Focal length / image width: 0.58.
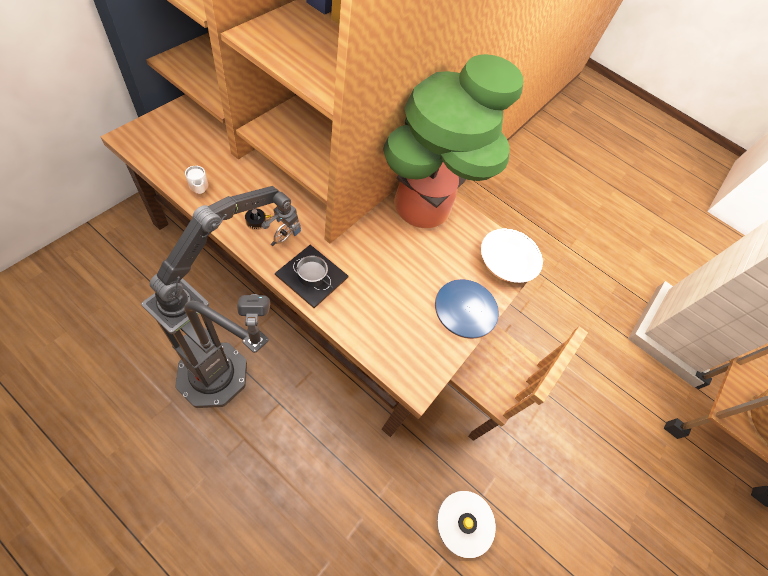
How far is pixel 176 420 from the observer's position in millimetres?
2482

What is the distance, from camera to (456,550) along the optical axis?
235.6 centimetres

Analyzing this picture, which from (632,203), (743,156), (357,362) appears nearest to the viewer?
(357,362)

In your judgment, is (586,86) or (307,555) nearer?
(307,555)

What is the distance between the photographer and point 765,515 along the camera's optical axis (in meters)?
2.73

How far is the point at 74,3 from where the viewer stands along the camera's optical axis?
7.053ft

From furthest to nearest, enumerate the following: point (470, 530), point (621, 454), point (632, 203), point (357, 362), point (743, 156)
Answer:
point (743, 156) → point (632, 203) → point (621, 454) → point (470, 530) → point (357, 362)

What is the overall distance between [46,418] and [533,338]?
9.540 feet

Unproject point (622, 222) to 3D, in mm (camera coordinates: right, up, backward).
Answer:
(1988, 546, -3773)

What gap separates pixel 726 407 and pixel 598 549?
1.10m

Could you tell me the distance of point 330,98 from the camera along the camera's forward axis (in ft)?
5.78

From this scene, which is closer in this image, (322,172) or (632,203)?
(322,172)

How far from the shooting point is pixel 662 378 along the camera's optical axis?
309.1 cm

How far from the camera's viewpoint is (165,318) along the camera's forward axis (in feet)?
5.95

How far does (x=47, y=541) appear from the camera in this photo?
6.999ft

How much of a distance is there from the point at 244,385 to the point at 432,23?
6.720 feet

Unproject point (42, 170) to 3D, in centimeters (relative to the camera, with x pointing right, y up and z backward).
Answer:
(-191.8, 66.0, -254.3)

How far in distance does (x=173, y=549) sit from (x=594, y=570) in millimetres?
2181

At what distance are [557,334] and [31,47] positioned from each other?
3360 millimetres

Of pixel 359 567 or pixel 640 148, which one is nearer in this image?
pixel 359 567

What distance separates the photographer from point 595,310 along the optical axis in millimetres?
3285

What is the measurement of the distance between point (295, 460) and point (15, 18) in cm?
247.4

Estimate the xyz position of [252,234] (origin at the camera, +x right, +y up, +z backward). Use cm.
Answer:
(-65.4, 26.6, -225.1)
